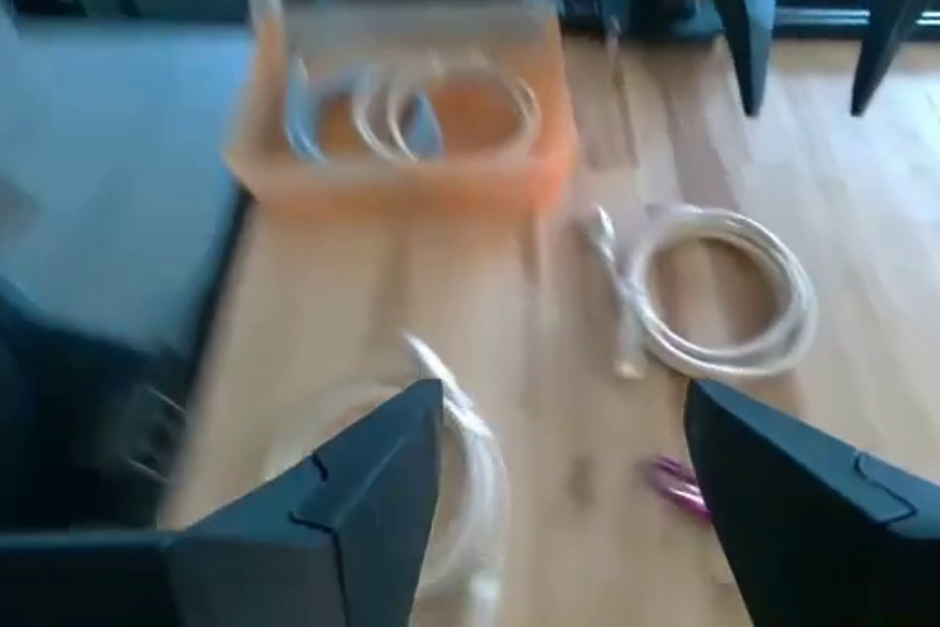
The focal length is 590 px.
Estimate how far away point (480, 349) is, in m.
0.41
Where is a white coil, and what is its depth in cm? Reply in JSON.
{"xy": [764, 356], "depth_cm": 41.3}
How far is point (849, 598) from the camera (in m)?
0.06
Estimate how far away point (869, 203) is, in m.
0.49
